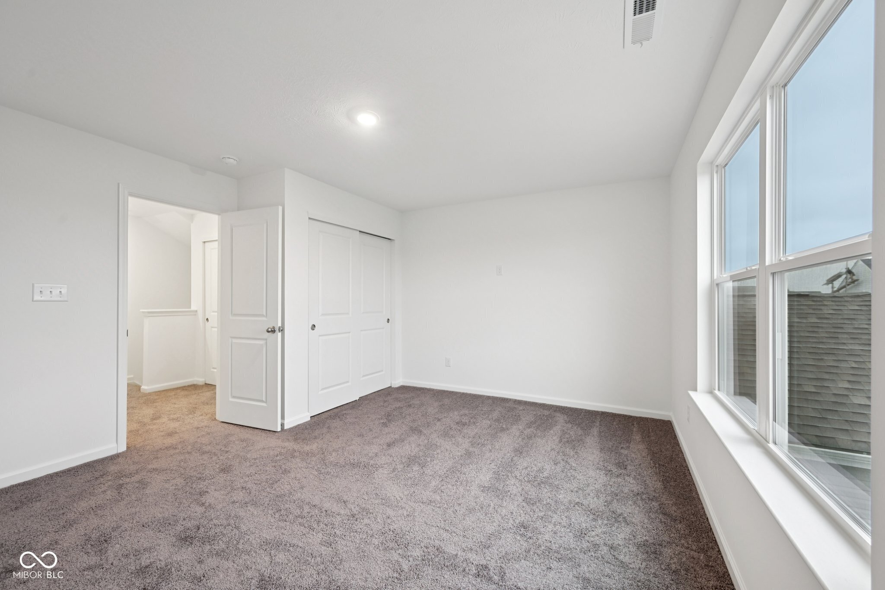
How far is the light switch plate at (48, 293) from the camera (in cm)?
238.4
